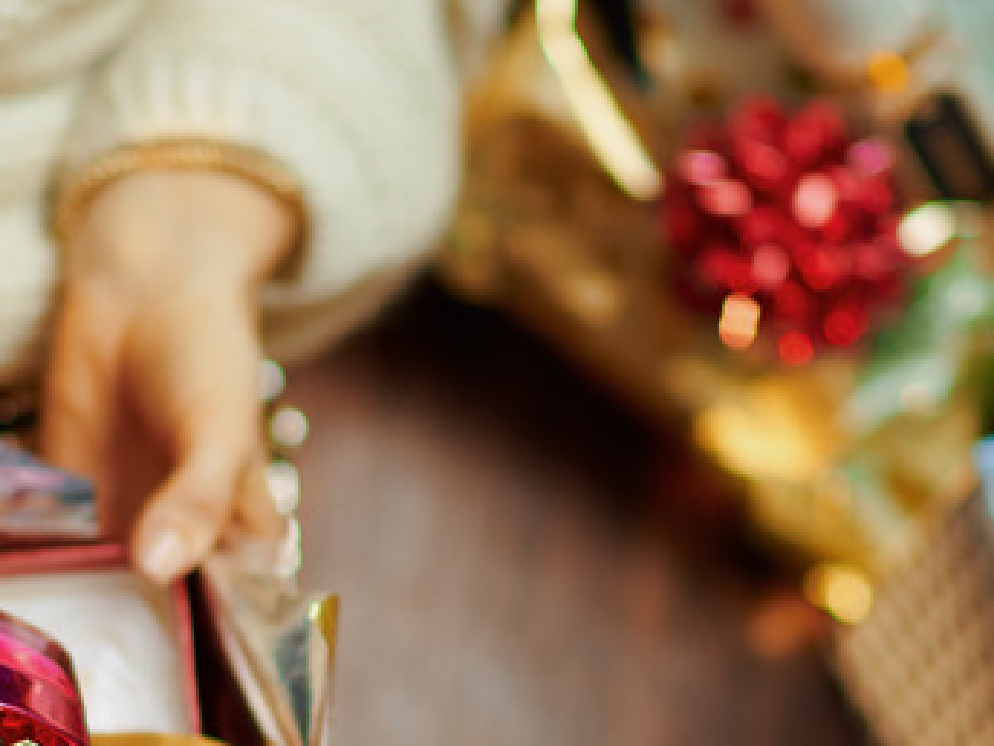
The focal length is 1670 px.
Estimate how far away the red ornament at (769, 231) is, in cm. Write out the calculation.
Endpoints: (778, 103), (779, 361)
Real size: about 16.7 cm
Apparent size = sqrt((779 - 778)^2 + (361 - 103)^2) = 258 px
Depth = focal length * real size / apparent size = 1670 * 16.7 / 258 = 108.1 cm
